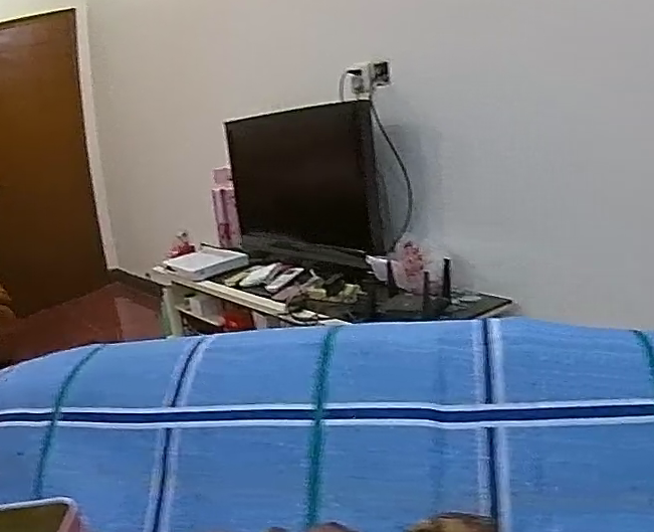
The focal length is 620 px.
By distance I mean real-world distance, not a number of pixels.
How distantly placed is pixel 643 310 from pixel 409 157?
0.807m

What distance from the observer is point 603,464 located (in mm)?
233

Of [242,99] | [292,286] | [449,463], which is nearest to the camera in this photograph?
[449,463]

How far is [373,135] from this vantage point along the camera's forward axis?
1832 millimetres

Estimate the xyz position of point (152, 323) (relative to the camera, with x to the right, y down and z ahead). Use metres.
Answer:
(-1.005, 0.287, 3.436)

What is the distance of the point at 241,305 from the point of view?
1.942 m

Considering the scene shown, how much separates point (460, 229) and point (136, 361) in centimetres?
141.0

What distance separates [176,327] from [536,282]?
5.380 ft

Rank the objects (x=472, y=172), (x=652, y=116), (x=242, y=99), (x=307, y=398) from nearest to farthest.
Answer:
1. (x=307, y=398)
2. (x=652, y=116)
3. (x=472, y=172)
4. (x=242, y=99)

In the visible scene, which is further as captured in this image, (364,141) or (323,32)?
(323,32)

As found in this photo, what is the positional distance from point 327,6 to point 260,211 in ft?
2.456

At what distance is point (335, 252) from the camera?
1.890m

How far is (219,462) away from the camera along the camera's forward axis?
28.1 cm

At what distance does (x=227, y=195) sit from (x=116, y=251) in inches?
85.00

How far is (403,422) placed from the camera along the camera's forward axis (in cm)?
27.0

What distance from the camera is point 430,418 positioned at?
26.8 cm

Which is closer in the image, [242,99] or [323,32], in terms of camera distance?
[323,32]

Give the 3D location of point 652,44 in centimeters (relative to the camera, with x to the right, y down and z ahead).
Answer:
(64.0, -50.1, 111.6)

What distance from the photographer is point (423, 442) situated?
262mm

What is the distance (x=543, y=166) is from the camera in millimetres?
1407

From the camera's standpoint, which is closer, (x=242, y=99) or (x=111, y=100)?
(x=242, y=99)

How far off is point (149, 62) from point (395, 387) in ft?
10.981

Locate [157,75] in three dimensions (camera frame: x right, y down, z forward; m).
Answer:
(-0.940, -1.037, 3.148)
